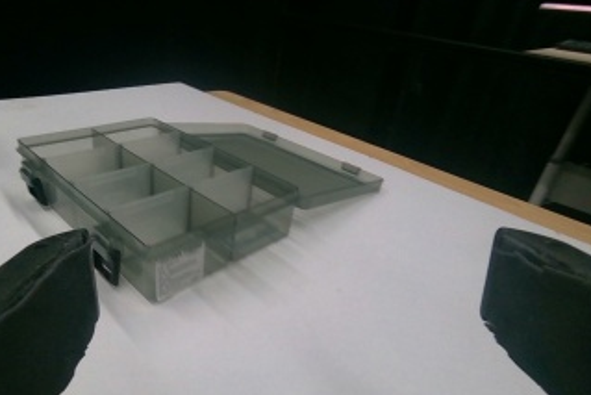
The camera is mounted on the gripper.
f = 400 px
The label at <182, 267> is roughly 1.3 inches across.
The image puts the label at <182, 267> at a depth of 9.3 inches.
